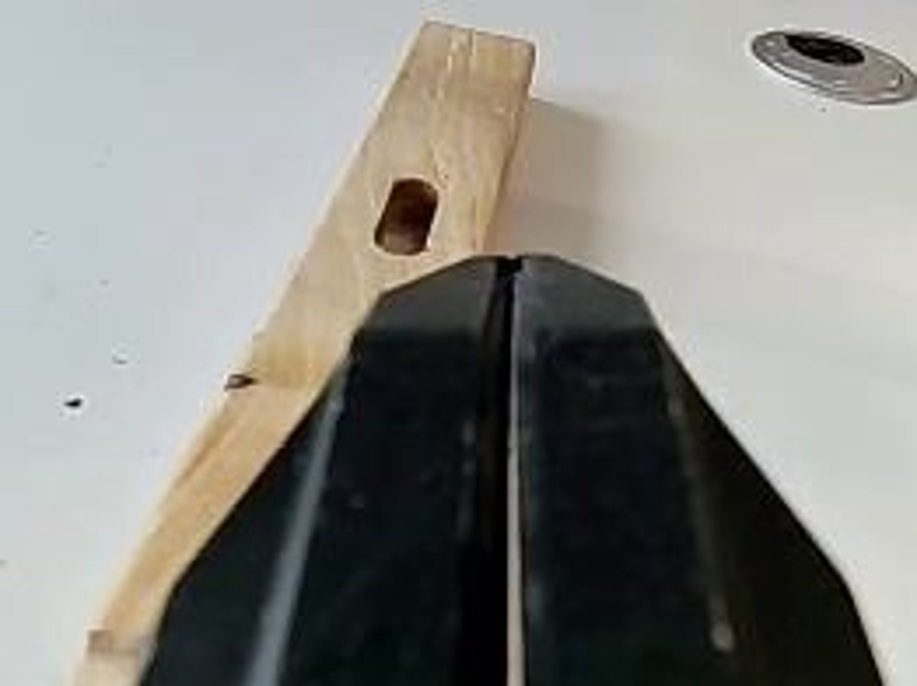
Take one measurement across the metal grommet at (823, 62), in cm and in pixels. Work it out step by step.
Real size ~ 5.6 cm
Edge pixels: (758, 41), (914, 93)
Size in the image = sqrt((914 - 758)**2 + (93 - 41)**2) = 164 px
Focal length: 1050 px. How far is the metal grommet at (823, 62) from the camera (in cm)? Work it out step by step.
Depth = focal length * real size / size in the image = 1050 * 5.6 / 164 = 35.9 cm
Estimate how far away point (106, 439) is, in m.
0.180
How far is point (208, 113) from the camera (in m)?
0.284
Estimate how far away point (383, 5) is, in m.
0.370
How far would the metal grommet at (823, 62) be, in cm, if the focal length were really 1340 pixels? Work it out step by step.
Depth = focal length * real size / size in the image = 1340 * 5.6 / 164 = 45.8 cm
